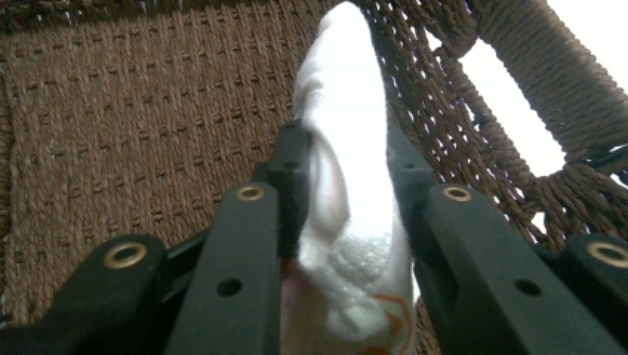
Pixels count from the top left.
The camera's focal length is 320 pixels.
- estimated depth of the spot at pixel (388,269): 7.8 cm.
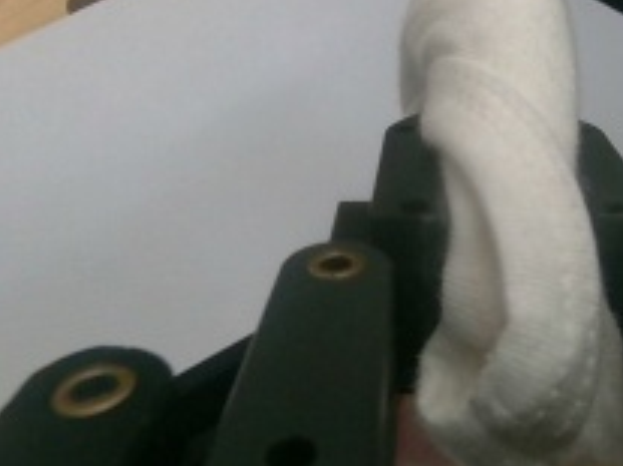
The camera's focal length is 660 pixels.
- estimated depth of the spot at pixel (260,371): 6.5 cm.
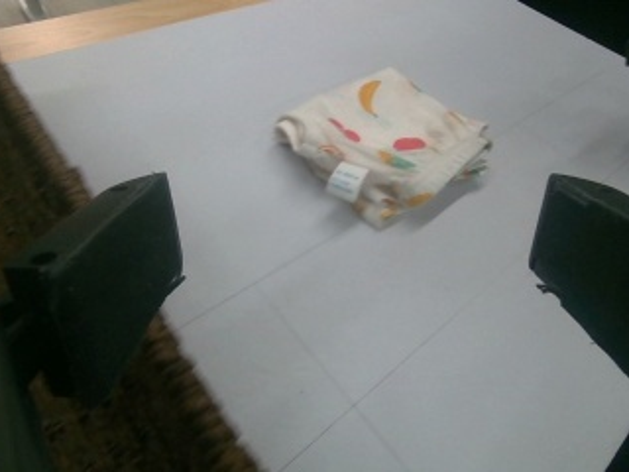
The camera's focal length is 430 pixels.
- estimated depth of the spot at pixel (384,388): 23.2 cm.
